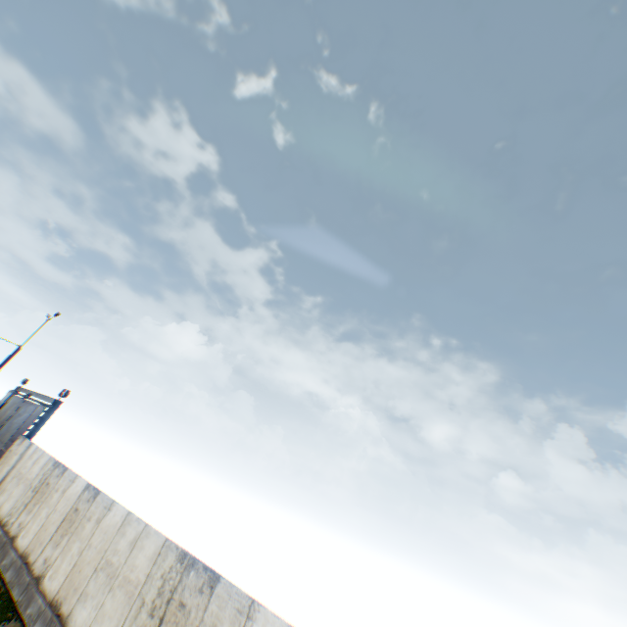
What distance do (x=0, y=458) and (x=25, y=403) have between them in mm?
5524

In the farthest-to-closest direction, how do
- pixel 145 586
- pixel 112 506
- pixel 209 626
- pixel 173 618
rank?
pixel 112 506
pixel 145 586
pixel 173 618
pixel 209 626

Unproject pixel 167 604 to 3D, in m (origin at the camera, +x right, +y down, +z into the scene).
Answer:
(-3.68, 7.33, 7.89)

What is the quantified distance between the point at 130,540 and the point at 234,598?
15.5 ft

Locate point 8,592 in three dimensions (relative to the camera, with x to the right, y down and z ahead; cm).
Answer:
(-1052, 961, 1080)

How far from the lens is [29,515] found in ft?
43.9

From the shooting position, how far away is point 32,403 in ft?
74.0

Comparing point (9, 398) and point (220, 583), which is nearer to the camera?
point (220, 583)

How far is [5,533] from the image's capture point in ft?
44.0

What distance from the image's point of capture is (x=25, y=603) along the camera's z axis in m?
10.2

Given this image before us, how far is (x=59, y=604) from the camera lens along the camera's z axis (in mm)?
9578

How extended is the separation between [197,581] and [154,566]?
1.80 m

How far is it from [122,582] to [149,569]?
991 mm

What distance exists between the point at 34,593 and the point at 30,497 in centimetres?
548

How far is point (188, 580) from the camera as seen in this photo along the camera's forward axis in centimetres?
802

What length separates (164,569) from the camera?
855 centimetres

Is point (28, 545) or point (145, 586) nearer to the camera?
point (145, 586)

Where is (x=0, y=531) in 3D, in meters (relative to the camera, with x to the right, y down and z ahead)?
(-13.66, 9.51, 13.68)

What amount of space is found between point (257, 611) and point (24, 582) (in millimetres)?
10141

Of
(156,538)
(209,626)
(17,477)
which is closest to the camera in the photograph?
(209,626)

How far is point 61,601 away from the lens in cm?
963

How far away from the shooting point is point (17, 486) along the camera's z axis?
15570 millimetres

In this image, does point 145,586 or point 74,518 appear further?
point 74,518
